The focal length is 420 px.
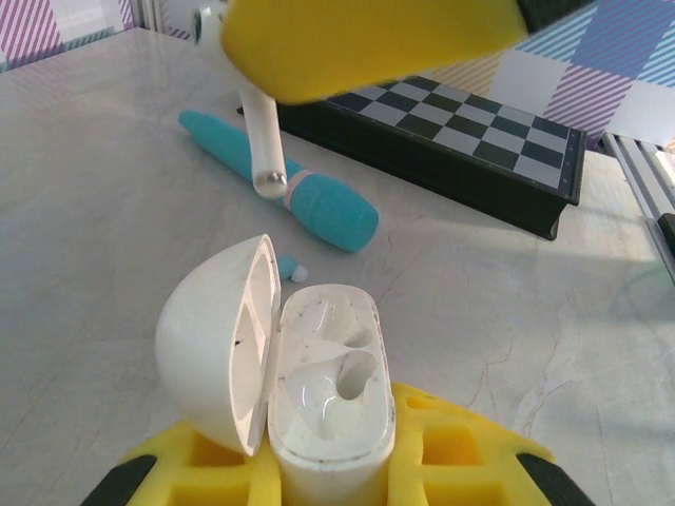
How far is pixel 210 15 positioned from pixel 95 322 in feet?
0.756

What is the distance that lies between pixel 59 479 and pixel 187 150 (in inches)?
11.45

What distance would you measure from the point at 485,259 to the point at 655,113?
435 mm

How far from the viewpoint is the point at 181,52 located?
575mm

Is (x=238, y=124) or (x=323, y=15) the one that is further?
(x=238, y=124)

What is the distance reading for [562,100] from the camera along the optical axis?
23.02 inches

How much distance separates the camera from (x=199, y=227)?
1.040 feet

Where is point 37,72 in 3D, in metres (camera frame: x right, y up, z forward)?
(-0.335, 0.208, 0.467)

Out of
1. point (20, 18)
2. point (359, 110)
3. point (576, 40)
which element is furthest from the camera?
point (576, 40)

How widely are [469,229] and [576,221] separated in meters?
0.123

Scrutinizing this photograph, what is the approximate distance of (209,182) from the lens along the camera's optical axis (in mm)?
360

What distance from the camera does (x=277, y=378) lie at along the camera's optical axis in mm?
70

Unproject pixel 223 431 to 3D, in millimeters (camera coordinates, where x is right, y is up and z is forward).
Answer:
(-15, -24, 55)

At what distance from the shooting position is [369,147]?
412 millimetres

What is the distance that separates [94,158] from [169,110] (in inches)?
4.60

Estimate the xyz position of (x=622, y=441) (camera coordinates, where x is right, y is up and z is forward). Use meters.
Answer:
(0.169, -0.108, 0.238)

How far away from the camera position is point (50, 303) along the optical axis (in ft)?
0.815

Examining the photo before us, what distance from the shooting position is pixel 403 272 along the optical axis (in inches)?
12.39

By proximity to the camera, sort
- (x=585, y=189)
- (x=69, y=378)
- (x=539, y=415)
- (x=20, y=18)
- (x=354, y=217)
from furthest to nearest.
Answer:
(x=20, y=18), (x=585, y=189), (x=354, y=217), (x=539, y=415), (x=69, y=378)

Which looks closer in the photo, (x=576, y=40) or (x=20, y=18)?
(x=20, y=18)

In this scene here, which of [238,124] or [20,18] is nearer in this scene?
[238,124]

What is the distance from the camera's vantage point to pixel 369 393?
6.8 centimetres

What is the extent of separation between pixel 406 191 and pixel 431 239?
0.229 feet
